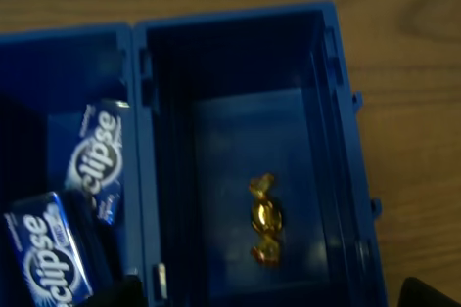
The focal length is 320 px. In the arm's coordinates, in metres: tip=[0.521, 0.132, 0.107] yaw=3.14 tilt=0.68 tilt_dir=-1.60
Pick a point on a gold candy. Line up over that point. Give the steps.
Gold candy: pixel (266, 214)
Going straight down, the gripper lands at: (271, 258)
Error right in the picture ≈ -0.004 m
Error up in the picture ≈ 0.028 m
Picture right, in the arm's axes = (cos(yaw), sin(yaw)) = (cos(3.14), sin(3.14)) = (-1.000, 0.002)
Picture up, in the arm's axes = (-sin(yaw), cos(yaw)) = (-0.002, -1.000)
Move = error right · picture right + error up · picture up = -0.004 · (-1.000, 0.002) + 0.028 · (-0.002, -1.000) = (0.004, -0.028) m
New position = tip + move = (0.521, 0.132) + (0.004, -0.028) = (0.525, 0.104) m
Length of the move = √(0.004² + (-0.028)²) = 0.028 m
Already lined up (within 0.02 m)? 0.028 ≥ 0.02, so no
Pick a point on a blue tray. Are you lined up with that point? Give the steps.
Blue tray: pixel (229, 78)
Going straight down, the gripper lands at: (271, 258)
Error right in the picture ≈ -0.030 m
Error up in the picture ≈ 0.113 m
Picture right, in the arm's axes = (cos(yaw), sin(yaw)) = (cos(3.14), sin(3.14)) = (-1.000, 0.002)
Picture up, in the arm's axes = (-sin(yaw), cos(yaw)) = (-0.002, -1.000)
Move = error right · picture right + error up · picture up = -0.030 · (-1.000, 0.002) + 0.113 · (-0.002, -1.000) = (0.030, -0.113) m
New position = tip + move = (0.521, 0.132) + (0.030, -0.113) = (0.551, 0.019) m
Length of the move = √(0.030² + (-0.113)²) = 0.117 m
Lined up (within 0.02 m)? 0.117 ≥ 0.02, so no
